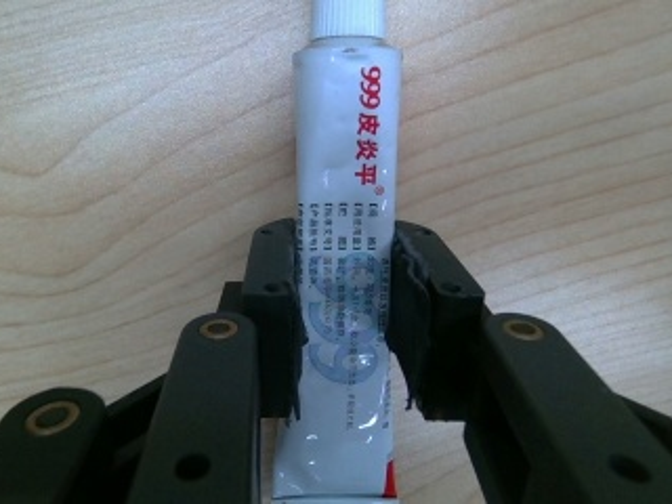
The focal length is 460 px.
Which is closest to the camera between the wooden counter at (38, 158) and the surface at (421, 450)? wooden counter at (38, 158)
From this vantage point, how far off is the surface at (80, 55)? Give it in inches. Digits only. 3.7
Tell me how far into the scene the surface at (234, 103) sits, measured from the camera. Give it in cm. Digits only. 10.0
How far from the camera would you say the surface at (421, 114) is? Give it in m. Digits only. 0.104
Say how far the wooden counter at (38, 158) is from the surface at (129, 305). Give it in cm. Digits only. 4.0
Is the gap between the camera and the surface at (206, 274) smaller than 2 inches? no
